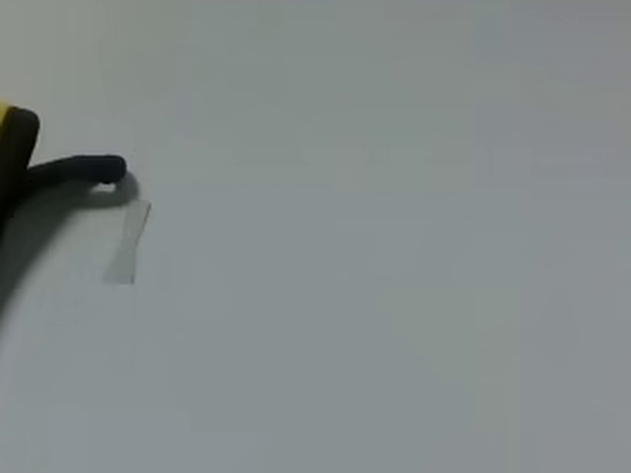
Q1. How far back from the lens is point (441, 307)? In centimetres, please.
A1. 45.0 centimetres

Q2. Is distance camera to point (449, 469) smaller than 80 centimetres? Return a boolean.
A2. true

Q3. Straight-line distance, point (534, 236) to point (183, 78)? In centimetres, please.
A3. 14.6 centimetres

